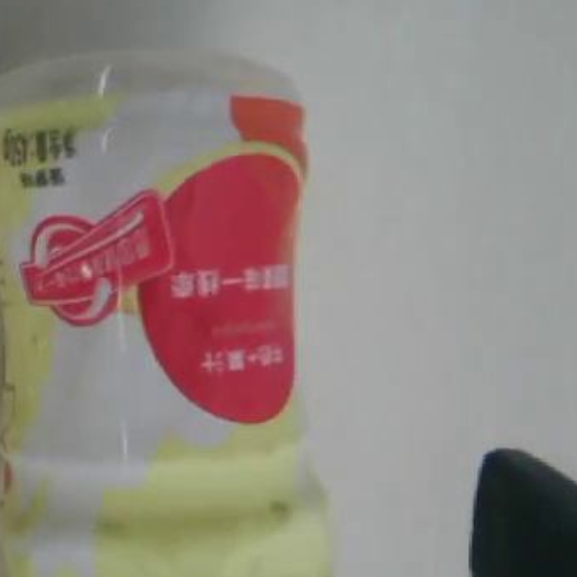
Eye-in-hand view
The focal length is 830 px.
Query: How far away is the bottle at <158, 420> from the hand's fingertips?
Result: 21mm
